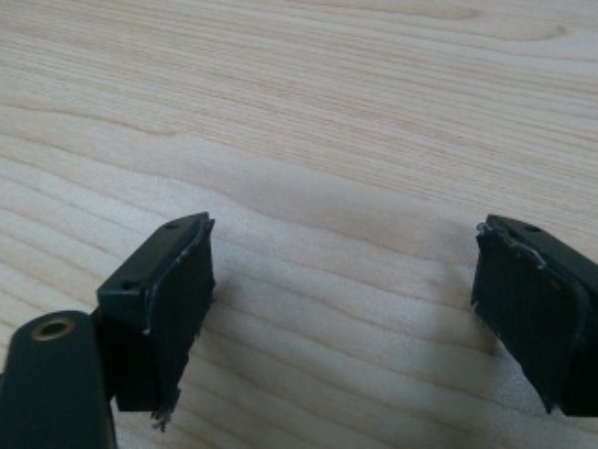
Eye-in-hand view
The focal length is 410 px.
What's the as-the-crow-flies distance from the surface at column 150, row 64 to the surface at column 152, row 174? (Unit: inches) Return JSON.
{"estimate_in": 2.0}

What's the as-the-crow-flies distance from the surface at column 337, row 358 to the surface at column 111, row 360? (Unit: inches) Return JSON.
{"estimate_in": 2.1}

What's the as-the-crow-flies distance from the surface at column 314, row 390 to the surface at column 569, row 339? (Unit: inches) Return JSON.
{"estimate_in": 2.2}

